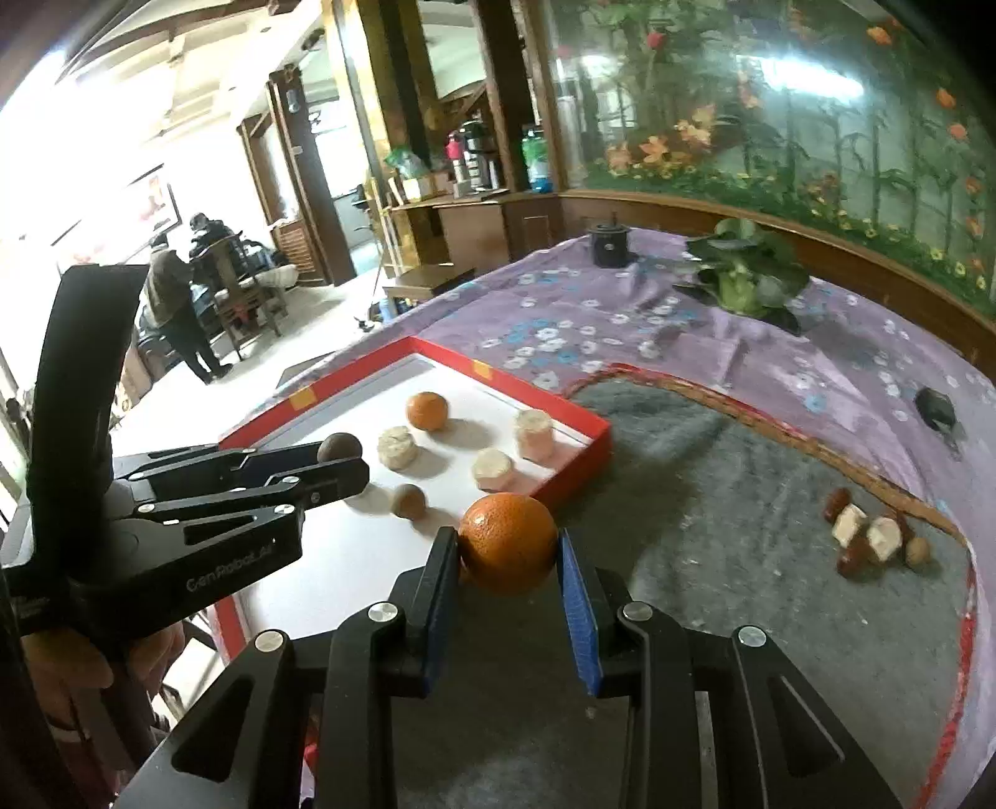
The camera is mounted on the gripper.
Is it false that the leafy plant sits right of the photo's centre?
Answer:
No.
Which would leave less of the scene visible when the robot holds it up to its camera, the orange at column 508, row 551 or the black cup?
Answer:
The black cup.
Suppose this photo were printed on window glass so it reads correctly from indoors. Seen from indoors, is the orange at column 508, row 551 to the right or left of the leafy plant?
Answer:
Left.
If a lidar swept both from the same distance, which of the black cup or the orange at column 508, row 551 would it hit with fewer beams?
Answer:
The orange.
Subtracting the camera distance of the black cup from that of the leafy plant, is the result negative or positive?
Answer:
Negative.
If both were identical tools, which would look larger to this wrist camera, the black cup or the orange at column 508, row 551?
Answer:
The orange.
